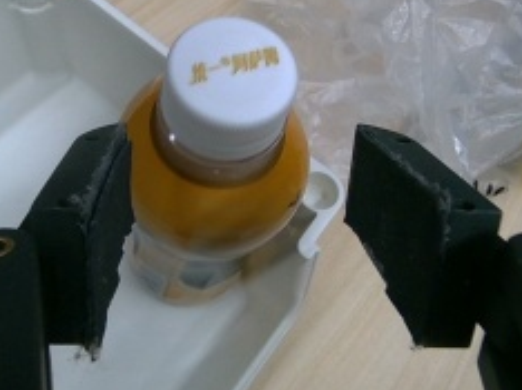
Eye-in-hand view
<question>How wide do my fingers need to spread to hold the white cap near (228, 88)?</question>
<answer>roughly 1.1 inches</answer>
